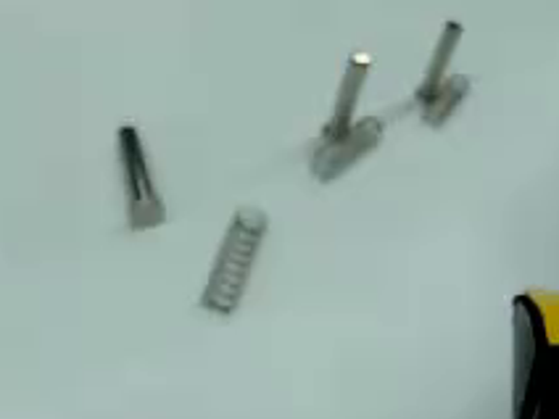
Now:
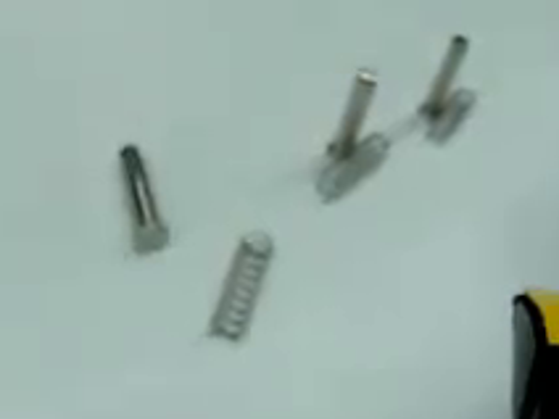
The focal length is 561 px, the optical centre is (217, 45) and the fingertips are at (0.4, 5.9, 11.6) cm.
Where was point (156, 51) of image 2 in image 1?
[154, 38]
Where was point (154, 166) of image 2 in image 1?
[151, 145]
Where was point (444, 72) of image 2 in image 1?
[438, 57]
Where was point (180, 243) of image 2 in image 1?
[175, 219]
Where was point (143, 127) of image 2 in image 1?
[139, 110]
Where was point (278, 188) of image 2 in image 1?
[272, 167]
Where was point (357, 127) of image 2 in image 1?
[351, 110]
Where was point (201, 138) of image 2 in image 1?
[198, 121]
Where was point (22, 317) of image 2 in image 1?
[19, 293]
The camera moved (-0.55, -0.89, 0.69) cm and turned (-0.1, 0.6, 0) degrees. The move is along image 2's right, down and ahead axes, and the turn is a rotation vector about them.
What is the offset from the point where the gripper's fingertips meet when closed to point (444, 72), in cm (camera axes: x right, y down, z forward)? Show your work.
Match in image 1: (438, 57)
Lens distortion: too large to triangulate
Estimated depth ~ 33.1 cm
Right of the camera ~ 14.2 cm
Down from the camera ~ 1.7 cm
From the fingertips = (right, down, depth) - fingertips = (14.2, 1.7, 33.1) - (0.4, 5.9, 11.6) = (13.8, -4.2, 21.5) cm
Between the fingers? no
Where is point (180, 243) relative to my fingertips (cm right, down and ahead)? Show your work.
Match in image 1: (175, 219)
Lens distortion: too large to triangulate
Estimated depth ~ 25.0 cm
Right of the camera ~ -1.7 cm
Down from the camera ~ 9.3 cm
From the fingertips = (right, down, depth) - fingertips = (-1.7, 9.3, 25.0) - (0.4, 5.9, 11.6) = (-2.1, 3.4, 13.4) cm
Between the fingers? no
